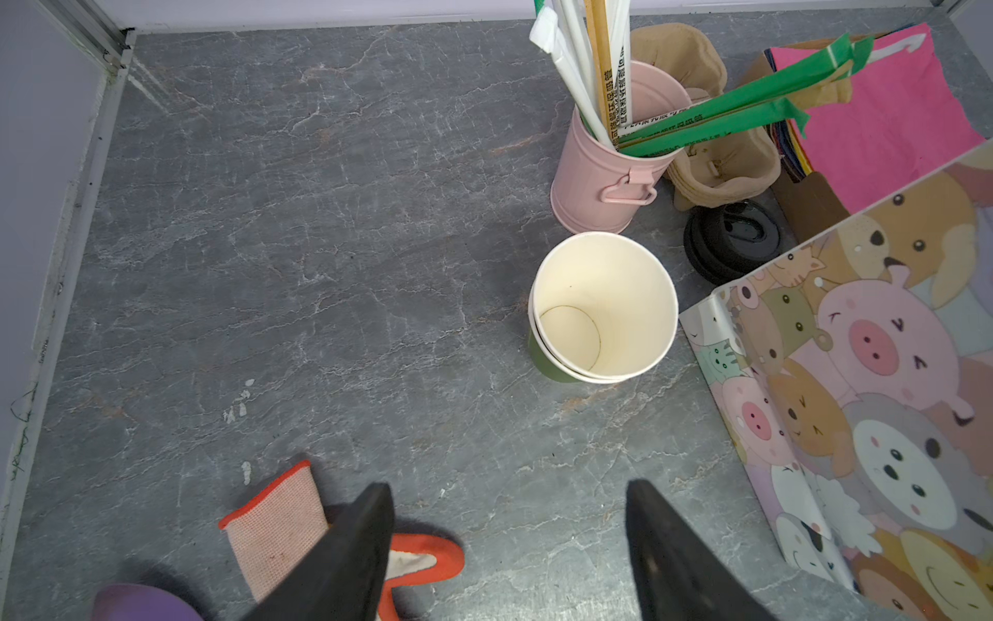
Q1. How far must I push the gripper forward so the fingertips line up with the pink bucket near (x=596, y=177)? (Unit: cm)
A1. about 23.9 cm

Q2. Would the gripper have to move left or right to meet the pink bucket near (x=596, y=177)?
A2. right

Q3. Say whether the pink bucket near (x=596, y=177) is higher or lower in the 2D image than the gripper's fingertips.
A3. higher

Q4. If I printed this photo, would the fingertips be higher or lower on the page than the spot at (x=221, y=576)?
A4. higher

